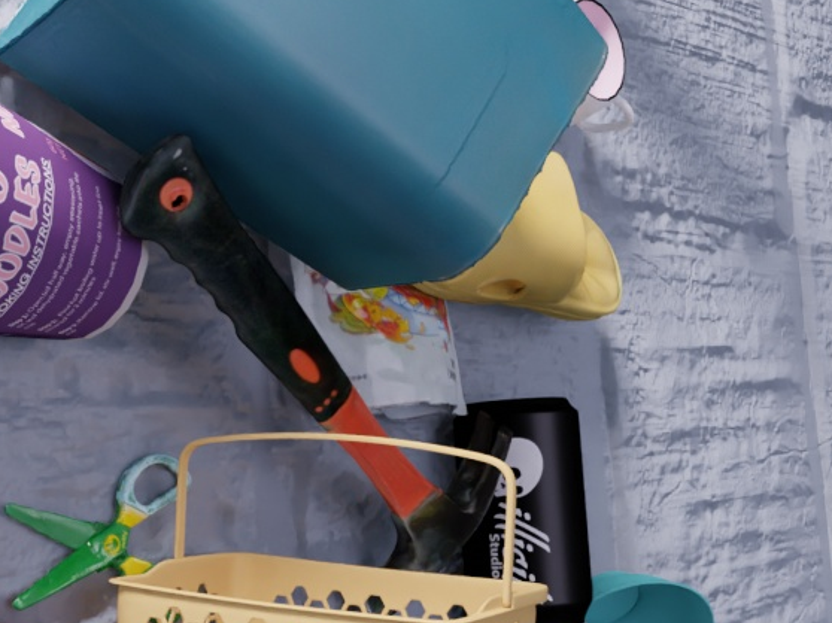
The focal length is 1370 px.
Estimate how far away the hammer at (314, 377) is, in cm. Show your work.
Edge pixels: (166, 141), (472, 536)
Actual size across the line of sight ≈ 25.8 cm
Size in pixels = √((472 - 166)² + (536 - 141)²) = 500 px
Depth = focal length × actual size / size in pixels = 1370 × 25.8 / 500 = 70.7 cm
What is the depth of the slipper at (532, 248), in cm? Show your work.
Edge pixels: (420, 291), (560, 155)
Actual size across the line of sight ≈ 12.2 cm
Size in pixels = √((560 - 420)² + (291 - 155)²) = 195 px
Depth = focal length × actual size / size in pixels = 1370 × 12.2 / 195 = 85.7 cm
